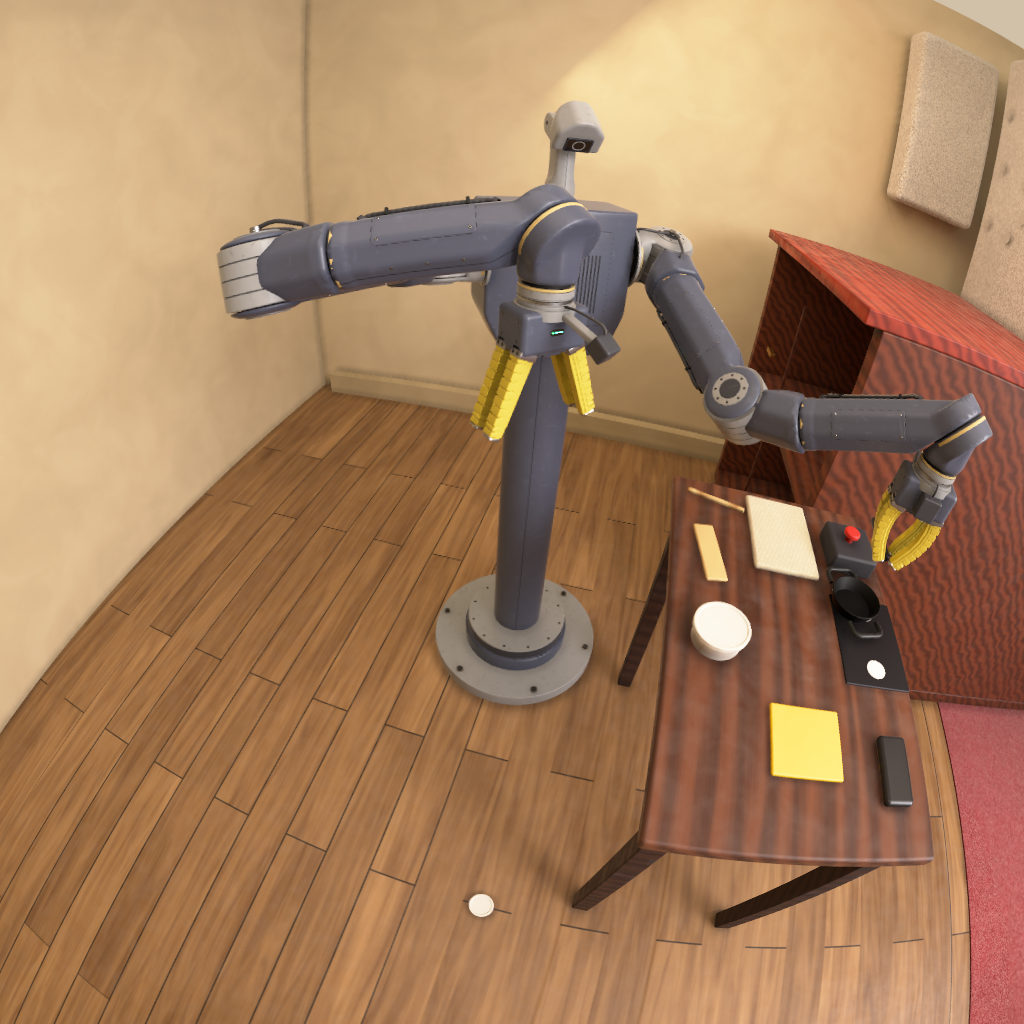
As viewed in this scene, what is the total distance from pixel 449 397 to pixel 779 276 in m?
1.85

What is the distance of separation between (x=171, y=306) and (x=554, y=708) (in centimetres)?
216.1

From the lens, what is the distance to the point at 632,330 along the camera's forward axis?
8.235 ft

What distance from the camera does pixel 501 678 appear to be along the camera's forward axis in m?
1.62

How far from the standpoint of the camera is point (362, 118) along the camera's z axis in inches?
82.67

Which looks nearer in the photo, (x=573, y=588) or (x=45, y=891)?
(x=45, y=891)

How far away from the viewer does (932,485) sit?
0.56 metres

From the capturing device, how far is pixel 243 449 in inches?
100.08

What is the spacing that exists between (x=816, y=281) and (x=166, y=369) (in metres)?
2.80

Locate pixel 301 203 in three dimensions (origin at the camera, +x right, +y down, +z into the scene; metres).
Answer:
(-1.147, -1.682, 2.402)

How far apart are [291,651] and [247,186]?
2.10 meters

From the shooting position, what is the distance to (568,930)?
1.06 meters

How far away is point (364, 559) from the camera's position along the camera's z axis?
2.05 metres

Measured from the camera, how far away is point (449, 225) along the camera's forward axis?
471 mm

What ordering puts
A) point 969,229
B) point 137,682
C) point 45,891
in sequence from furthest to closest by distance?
point 969,229, point 137,682, point 45,891

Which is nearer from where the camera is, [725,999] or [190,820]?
[725,999]

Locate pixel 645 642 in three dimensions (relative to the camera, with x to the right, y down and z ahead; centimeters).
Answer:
(39.4, 38.5, 150.3)

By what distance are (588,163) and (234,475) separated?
2.27 m

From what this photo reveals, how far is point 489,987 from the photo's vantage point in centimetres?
93.1

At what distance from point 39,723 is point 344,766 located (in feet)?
3.99

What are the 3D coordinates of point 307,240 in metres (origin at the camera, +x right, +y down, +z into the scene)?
(-0.214, -0.284, 0.477)

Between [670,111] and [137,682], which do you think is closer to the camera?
[137,682]

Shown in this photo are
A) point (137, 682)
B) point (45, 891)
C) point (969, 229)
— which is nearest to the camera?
point (45, 891)
